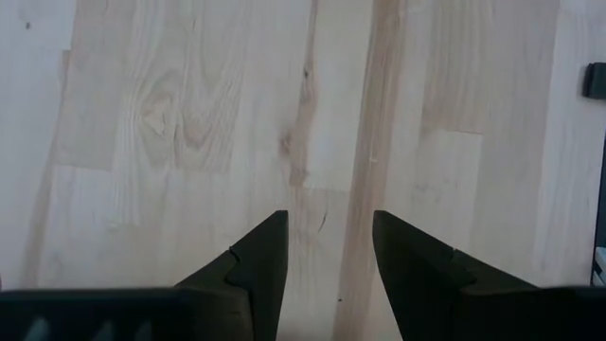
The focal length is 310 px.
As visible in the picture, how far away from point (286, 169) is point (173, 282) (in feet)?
0.402

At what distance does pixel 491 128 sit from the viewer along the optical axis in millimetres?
231

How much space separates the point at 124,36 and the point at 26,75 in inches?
3.31

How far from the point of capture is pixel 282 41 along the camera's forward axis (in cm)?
23.6

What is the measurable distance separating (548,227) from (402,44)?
0.177 meters

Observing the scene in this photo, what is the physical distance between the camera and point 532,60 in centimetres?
23.1

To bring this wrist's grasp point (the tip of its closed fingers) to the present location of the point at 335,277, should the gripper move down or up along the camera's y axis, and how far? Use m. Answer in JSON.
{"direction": "down", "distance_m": 0.059}

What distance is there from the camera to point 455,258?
2.75 inches

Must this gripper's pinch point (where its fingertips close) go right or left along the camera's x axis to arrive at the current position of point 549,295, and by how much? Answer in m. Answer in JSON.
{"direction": "right", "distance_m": 0.021}

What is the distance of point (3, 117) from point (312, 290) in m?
0.279

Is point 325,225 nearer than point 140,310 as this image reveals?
No

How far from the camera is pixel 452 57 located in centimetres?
23.3

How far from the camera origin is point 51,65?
0.790 feet

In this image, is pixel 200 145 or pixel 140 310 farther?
pixel 200 145

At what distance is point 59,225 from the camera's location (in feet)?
0.779

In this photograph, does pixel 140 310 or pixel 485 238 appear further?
pixel 485 238

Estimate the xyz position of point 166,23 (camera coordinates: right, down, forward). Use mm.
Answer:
(-110, -118, 239)

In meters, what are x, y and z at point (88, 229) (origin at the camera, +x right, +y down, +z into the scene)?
(-0.169, 0.044, 0.237)

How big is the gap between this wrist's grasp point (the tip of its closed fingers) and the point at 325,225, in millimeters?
124

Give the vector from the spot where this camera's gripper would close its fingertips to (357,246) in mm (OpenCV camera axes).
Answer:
(29, 36, 121)

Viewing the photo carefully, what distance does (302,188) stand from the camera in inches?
9.16

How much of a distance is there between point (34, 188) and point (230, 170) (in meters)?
0.157

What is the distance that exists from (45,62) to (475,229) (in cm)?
35.9

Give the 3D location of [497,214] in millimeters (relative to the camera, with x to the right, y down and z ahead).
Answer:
(144, 31, 229)

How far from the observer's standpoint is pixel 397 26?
234 millimetres
